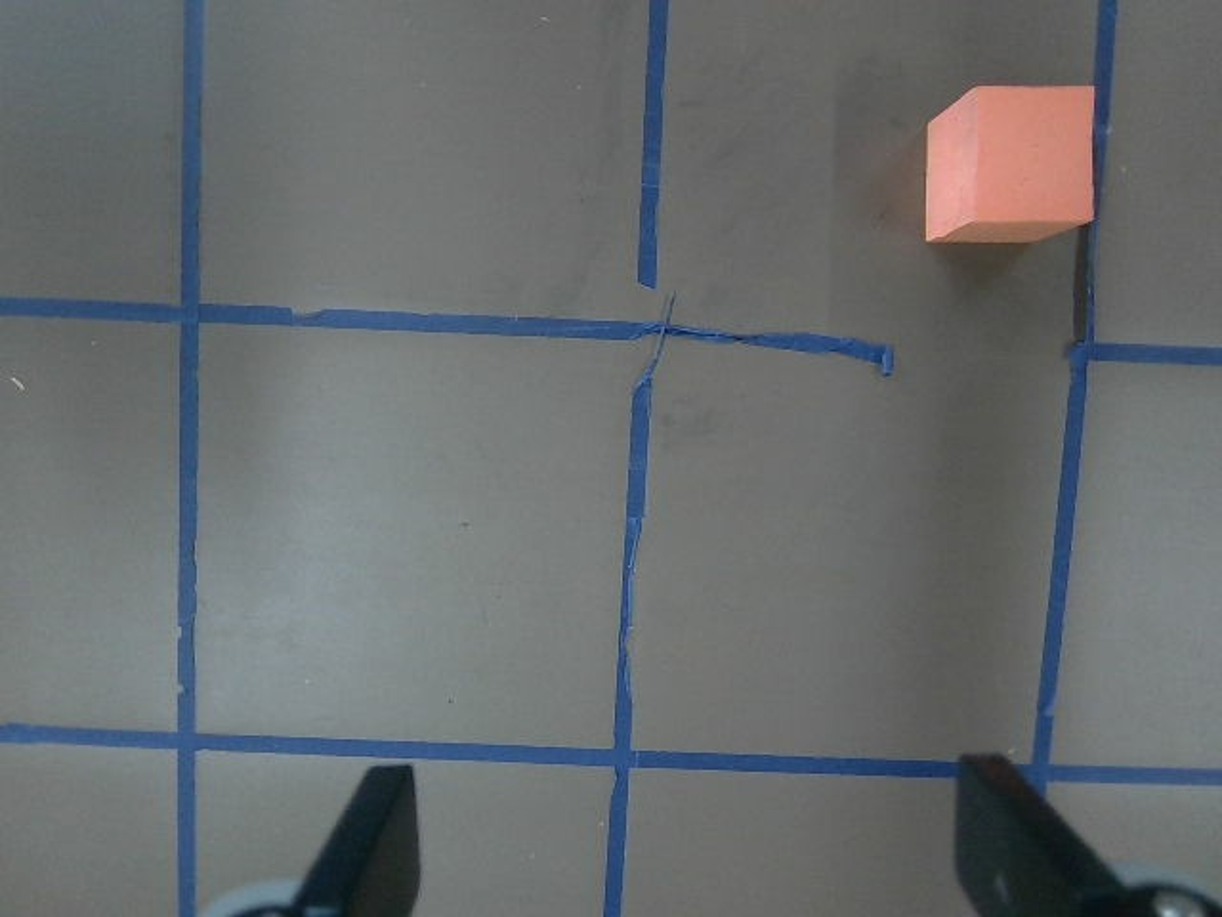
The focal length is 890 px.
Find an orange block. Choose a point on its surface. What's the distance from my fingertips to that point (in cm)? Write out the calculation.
Where the fingertips would meet: at (680, 781), depth ≈ 16.0 cm
Orange block: at (1007, 180), depth ≈ 41.4 cm
Ahead = object depth - fingertip depth = 41.4 - 16.0 = 25.4 cm
Right of the fingertips ≈ 17.2 cm
Down from the fingertips ≈ -19.0 cm
Total distance = √(ahead² + right² + down²) = √(25.4² + 17.2² + (-19.0)²) = 36.1 cm
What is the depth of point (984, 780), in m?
0.14
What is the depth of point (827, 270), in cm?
47.5
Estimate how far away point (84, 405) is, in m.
0.48
